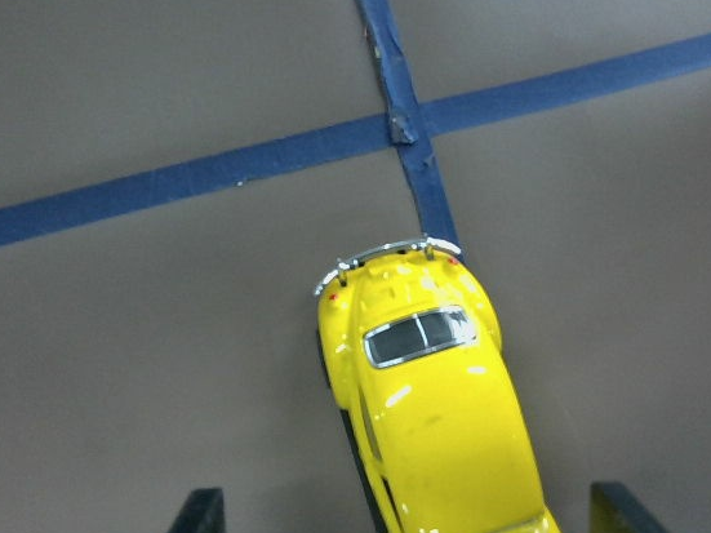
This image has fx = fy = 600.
Looking through the camera, the yellow beetle car at (x=426, y=412) is about 5 inches away.
From the look of it, the spot at pixel (x=492, y=462) is 5 inches from the camera.
The spot at pixel (x=684, y=454) sits 7 inches from the camera.
The range from the camera to the spot at pixel (x=501, y=0) is 7 inches.
